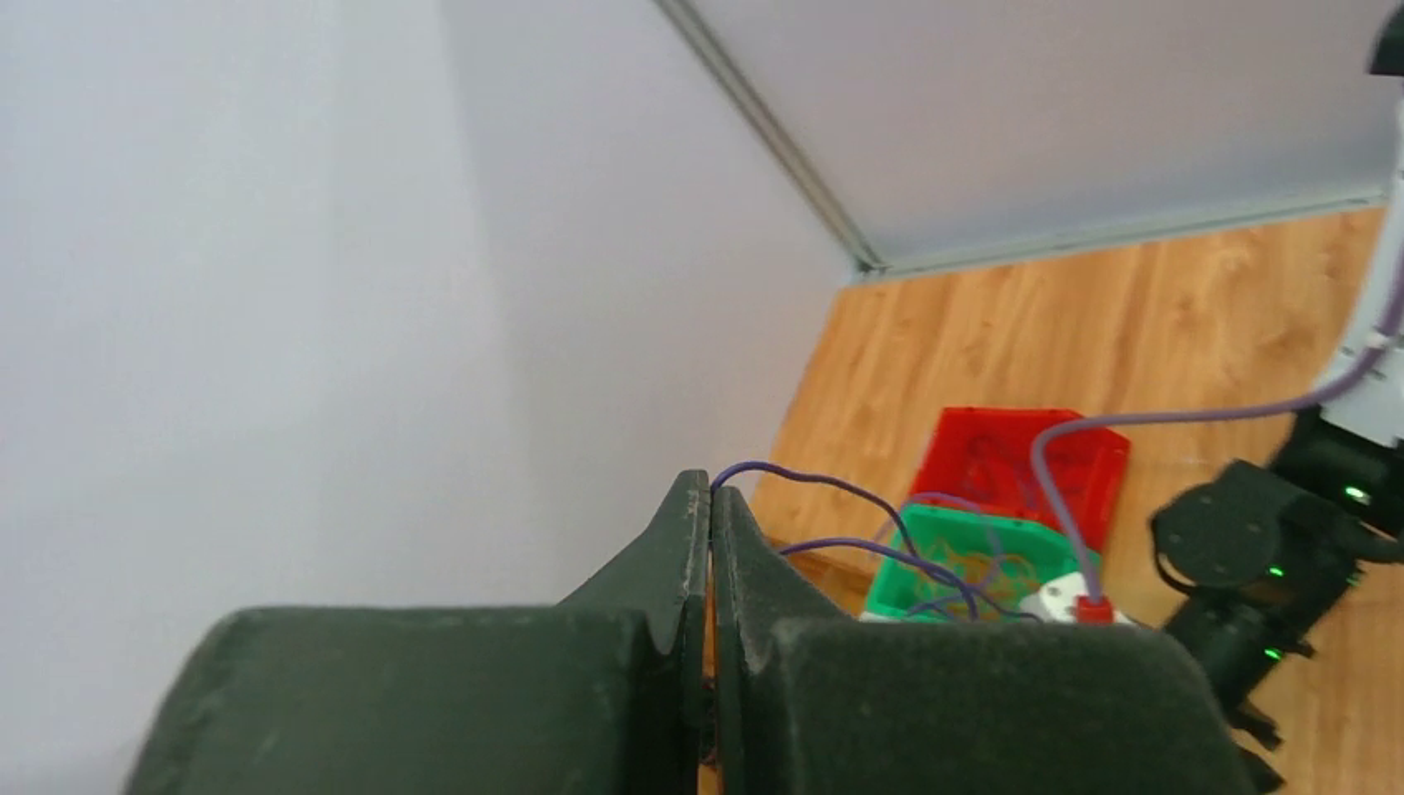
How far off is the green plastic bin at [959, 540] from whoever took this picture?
28.5 inches

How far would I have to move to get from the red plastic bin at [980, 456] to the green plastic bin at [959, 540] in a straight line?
4.7 inches

